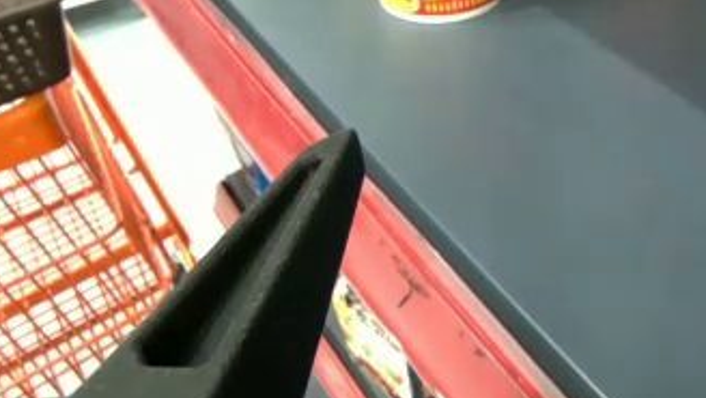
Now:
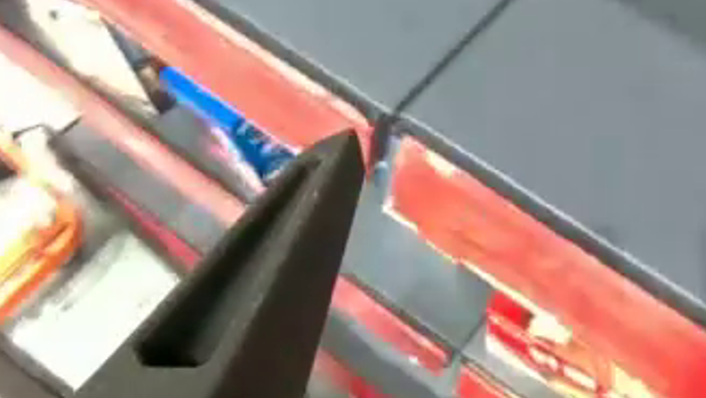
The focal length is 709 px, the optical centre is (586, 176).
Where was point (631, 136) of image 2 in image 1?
out of view
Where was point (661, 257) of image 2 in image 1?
out of view
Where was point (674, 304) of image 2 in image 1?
out of view
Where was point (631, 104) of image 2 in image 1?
out of view
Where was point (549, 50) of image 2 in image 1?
out of view
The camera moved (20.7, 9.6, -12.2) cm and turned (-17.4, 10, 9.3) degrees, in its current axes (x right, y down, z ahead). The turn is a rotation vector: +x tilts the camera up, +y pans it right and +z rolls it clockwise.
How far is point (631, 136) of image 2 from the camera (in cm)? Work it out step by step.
Same point in image 1: out of view, so can't triangulate
Depth ≈ 32.8 cm
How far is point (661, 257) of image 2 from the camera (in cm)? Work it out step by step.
Same point in image 1: out of view, so can't triangulate
Depth ≈ 30.1 cm
